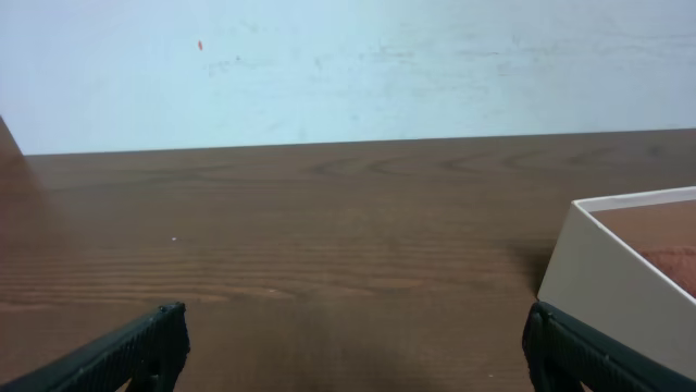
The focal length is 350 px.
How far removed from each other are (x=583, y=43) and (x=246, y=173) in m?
0.544

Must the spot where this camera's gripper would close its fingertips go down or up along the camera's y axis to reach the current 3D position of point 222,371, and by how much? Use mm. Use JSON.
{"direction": "down", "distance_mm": 96}

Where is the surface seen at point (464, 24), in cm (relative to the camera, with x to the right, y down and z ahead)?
(16.4, -24.9, 50.8)

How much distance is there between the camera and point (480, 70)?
0.543m

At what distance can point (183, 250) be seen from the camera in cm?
37.9

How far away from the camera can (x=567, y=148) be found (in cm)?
56.7

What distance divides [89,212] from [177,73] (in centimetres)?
23.6

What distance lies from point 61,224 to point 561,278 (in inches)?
21.39

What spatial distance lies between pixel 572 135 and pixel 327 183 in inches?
17.36

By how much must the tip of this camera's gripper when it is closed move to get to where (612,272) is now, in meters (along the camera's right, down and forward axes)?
(0.168, 0.015, 0.129)

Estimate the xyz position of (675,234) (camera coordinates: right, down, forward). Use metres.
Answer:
(0.261, 0.030, 0.281)

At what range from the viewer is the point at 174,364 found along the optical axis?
0.293 ft

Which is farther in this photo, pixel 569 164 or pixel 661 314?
pixel 569 164

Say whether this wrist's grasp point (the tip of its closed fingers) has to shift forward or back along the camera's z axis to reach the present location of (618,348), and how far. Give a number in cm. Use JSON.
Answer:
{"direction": "back", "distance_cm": 2.8}

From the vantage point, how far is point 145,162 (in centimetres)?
57.0

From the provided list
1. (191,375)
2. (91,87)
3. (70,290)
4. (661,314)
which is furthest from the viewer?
(91,87)

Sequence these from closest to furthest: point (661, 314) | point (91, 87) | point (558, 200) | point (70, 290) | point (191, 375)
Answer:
point (661, 314) < point (191, 375) < point (70, 290) < point (558, 200) < point (91, 87)

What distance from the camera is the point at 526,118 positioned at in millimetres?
587

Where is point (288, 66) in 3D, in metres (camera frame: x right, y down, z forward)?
(-0.094, -0.196, 0.531)

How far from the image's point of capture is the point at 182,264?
0.362m

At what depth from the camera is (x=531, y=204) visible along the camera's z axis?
17.20 inches

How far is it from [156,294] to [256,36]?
37.3 centimetres

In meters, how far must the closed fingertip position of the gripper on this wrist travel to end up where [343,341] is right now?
0.202

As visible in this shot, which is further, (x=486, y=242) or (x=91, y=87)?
(x=91, y=87)

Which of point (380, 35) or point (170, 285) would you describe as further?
point (380, 35)

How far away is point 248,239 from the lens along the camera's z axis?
0.394 metres

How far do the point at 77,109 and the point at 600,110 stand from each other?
2.819ft
